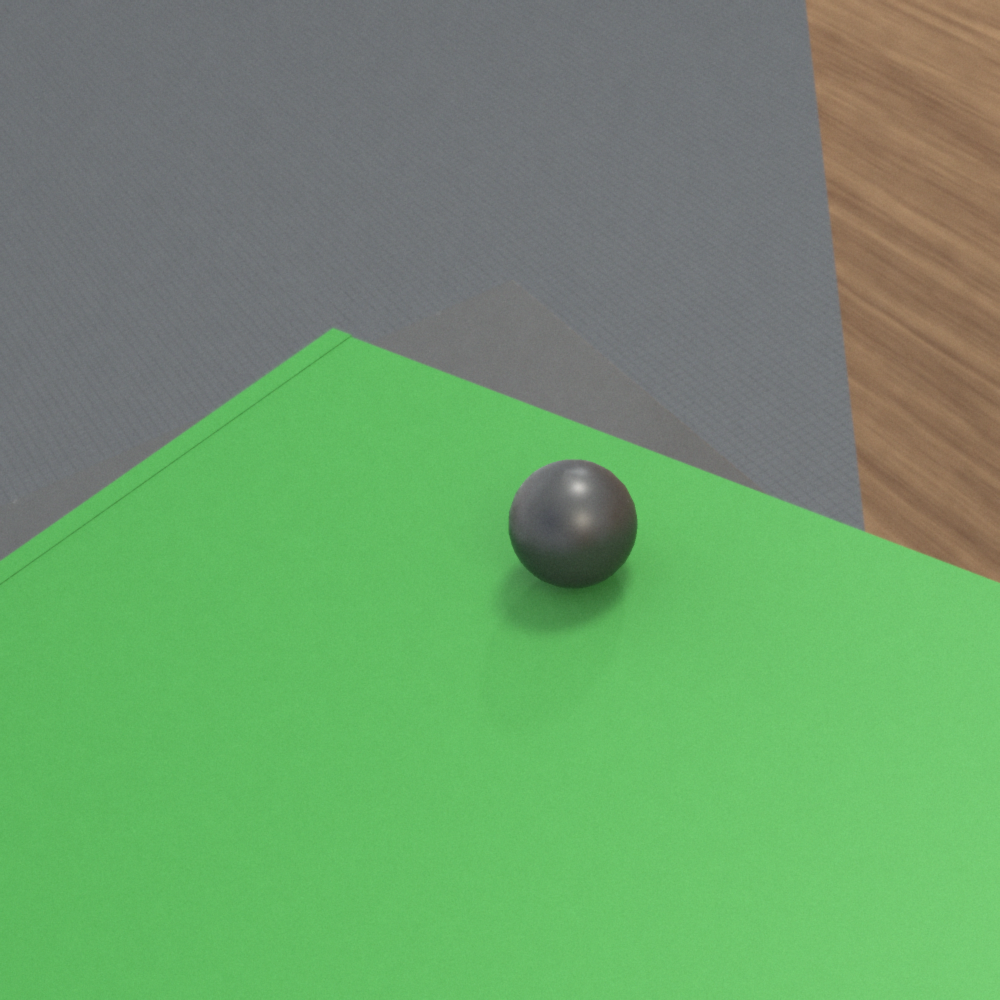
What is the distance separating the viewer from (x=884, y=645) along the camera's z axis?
584 mm

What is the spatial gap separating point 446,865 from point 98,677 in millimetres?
152

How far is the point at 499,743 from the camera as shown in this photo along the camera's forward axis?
583 mm

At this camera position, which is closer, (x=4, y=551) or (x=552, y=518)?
(x=552, y=518)

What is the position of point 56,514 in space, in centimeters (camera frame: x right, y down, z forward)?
(-24.8, 0.8, 113.5)

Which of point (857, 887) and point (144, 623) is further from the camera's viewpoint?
point (144, 623)

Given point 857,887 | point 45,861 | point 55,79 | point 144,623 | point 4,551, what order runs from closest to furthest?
point 857,887 → point 45,861 → point 144,623 → point 4,551 → point 55,79

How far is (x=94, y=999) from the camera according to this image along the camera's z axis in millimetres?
536

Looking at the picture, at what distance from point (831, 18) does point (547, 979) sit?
0.86 m

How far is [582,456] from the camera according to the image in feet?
2.25

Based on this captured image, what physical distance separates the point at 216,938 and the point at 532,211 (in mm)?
2553

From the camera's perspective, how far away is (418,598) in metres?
0.64

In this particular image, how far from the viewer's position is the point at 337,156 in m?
3.31

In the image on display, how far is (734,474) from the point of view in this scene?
1.04 m

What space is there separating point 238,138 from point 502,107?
460 mm

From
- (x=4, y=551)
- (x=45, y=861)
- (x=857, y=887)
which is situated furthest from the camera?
(x=4, y=551)

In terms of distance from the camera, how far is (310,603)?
65.1 centimetres

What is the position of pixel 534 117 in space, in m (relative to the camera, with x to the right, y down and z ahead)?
(0.056, -0.618, 3.279)

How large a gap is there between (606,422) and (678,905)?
0.60 meters

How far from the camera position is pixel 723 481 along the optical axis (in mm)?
659

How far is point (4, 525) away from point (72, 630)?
1.615 ft

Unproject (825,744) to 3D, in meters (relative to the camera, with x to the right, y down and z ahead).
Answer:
(0.089, 0.067, 0.557)

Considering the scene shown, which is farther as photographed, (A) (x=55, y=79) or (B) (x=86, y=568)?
(A) (x=55, y=79)
